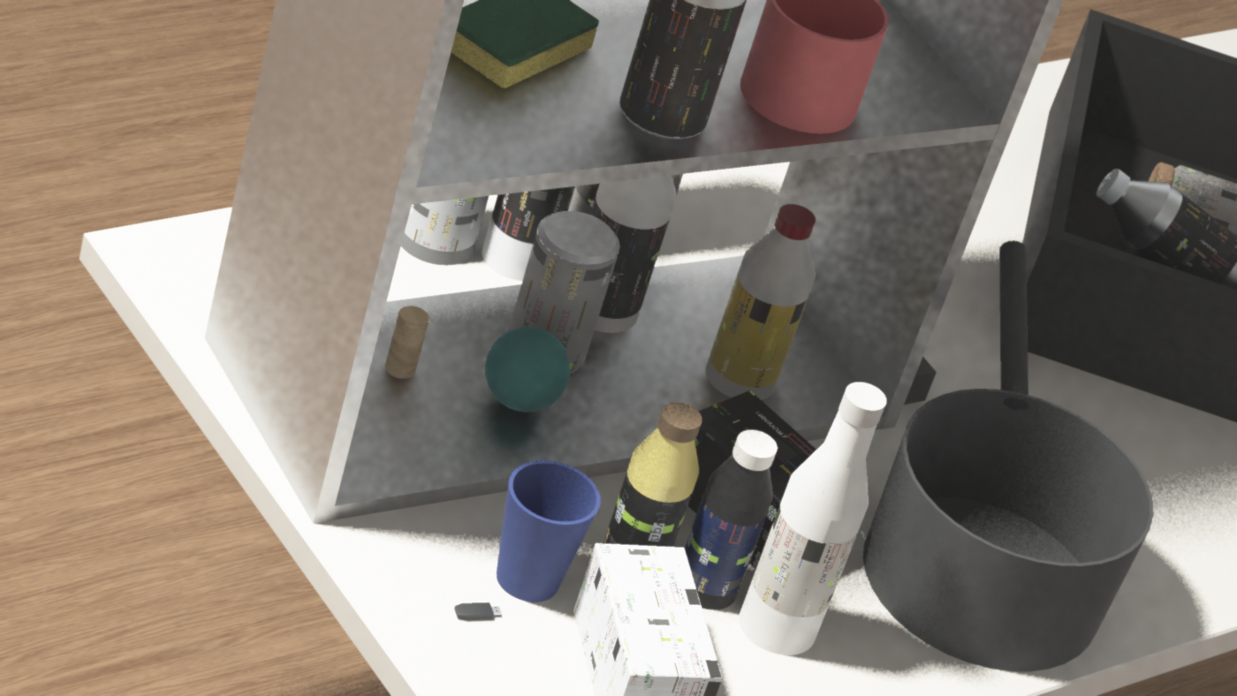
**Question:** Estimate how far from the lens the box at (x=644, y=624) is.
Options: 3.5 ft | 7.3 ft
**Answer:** 7.3 ft

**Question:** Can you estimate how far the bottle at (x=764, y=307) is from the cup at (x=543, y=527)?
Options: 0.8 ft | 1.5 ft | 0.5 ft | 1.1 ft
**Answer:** 1.1 ft

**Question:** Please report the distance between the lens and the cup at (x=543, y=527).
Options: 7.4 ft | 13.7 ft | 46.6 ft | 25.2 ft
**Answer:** 7.4 ft

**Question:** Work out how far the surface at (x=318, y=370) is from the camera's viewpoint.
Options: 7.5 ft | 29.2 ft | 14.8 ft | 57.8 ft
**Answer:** 7.5 ft

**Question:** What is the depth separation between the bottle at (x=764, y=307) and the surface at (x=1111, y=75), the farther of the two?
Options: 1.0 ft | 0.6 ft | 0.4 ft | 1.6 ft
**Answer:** 1.6 ft

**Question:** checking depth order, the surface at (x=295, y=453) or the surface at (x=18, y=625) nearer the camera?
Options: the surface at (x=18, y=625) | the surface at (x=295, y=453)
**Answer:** the surface at (x=295, y=453)

